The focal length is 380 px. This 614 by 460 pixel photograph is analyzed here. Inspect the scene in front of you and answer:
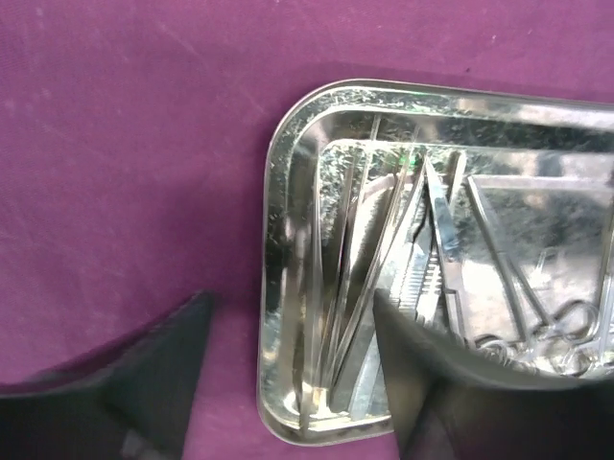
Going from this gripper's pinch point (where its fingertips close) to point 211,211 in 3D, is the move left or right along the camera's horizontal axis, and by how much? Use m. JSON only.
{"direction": "left", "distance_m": 0.030}

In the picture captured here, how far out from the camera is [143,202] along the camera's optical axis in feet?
0.440

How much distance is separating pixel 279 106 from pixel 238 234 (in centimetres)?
5.1

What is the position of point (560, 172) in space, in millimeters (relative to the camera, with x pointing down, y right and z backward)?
(-29, 119, -178)

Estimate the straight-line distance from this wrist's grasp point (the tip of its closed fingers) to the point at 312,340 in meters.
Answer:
0.032

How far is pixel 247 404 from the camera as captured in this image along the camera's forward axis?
6.75 inches

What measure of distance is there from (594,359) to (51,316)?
11.40 inches

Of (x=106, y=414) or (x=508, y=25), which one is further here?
(x=508, y=25)

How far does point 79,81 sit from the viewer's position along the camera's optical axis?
0.388 ft

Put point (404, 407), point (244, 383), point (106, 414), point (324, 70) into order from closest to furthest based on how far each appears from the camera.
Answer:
1. point (106, 414)
2. point (404, 407)
3. point (324, 70)
4. point (244, 383)

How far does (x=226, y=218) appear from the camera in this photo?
144 mm

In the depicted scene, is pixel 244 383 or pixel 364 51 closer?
pixel 364 51

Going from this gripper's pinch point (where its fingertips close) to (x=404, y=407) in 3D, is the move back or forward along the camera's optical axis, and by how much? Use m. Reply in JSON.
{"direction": "back", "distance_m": 0.046}

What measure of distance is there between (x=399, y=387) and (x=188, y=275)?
88 mm

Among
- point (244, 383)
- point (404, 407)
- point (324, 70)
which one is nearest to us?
point (404, 407)

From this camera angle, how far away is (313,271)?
6.19 inches

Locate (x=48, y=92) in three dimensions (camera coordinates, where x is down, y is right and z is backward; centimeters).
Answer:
(-4.5, -8.4, -11.7)

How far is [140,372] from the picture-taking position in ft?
0.271

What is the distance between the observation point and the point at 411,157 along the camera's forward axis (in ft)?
0.505

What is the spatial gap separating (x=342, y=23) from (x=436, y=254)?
0.104 m

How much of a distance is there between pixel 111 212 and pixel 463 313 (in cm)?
16.5

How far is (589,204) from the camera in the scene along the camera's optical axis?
0.621 ft

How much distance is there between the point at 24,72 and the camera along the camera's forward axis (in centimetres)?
11.4

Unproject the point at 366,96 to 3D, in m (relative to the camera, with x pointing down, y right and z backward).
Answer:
(-0.051, 0.020, -0.139)

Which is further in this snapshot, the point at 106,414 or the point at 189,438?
the point at 189,438

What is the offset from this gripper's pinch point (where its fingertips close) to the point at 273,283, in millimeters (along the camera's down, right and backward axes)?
(-4, -8, -5)

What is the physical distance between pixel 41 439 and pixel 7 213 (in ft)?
0.336
